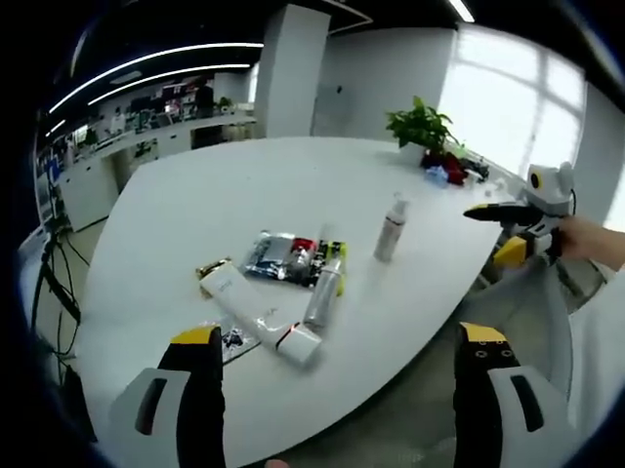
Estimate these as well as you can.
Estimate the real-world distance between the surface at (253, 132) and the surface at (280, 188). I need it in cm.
278 cm.

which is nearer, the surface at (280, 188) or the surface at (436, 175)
The surface at (280, 188).

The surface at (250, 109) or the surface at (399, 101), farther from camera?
The surface at (250, 109).

